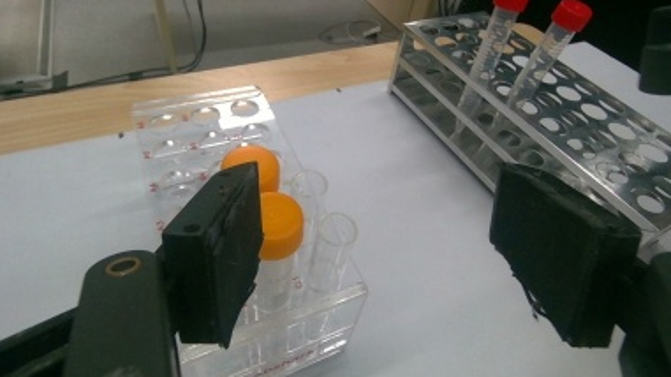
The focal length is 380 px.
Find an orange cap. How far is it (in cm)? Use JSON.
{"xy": [282, 217], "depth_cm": 12.2}
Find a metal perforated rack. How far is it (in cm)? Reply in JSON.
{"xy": [575, 134], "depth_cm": 25.5}
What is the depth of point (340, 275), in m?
0.164
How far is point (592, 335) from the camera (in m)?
0.072
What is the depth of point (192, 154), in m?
0.207
